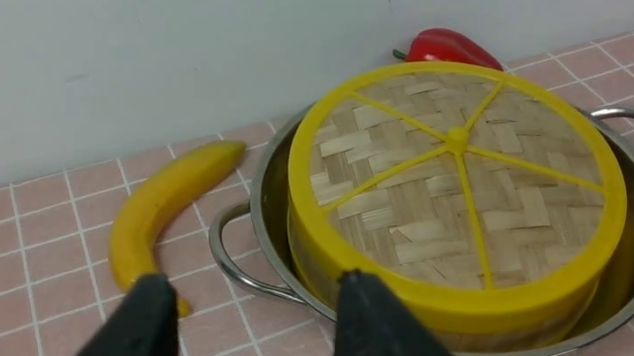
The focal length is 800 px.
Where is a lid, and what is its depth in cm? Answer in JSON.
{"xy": [458, 184], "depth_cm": 51.3}
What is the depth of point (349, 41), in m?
0.711
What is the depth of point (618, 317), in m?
0.481
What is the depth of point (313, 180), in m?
0.530
